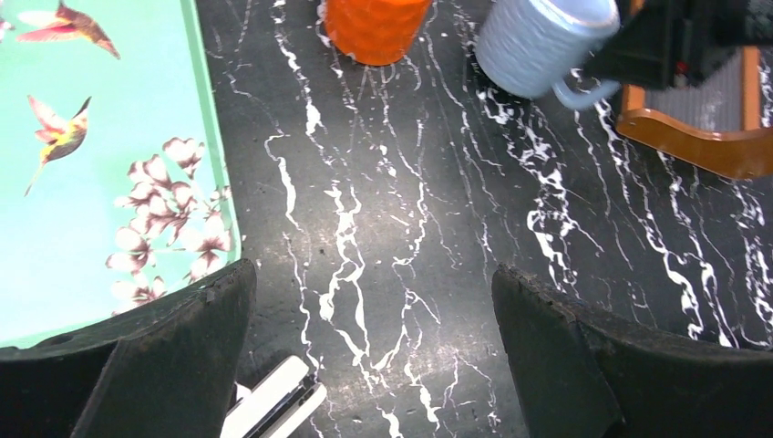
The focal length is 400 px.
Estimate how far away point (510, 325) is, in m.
0.129
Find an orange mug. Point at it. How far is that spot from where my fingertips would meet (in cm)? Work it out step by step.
Where the fingertips would meet: at (373, 269), depth ≈ 14.9 cm
Orange mug: at (371, 26), depth ≈ 32.5 cm
Forward = object depth − fingertip depth = 32.5 − 14.9 = 17.6 cm
Right of the fingertips ≈ -0.4 cm
Down from the fingertips ≈ -18.0 cm
Total distance = √(forward² + right² + down²) = √(17.6² + (-0.4)² + (-18.0)²) = 25.2 cm
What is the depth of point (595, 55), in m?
0.335
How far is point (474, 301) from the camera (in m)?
0.352
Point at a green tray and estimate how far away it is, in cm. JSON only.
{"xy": [119, 230], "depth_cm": 28.6}
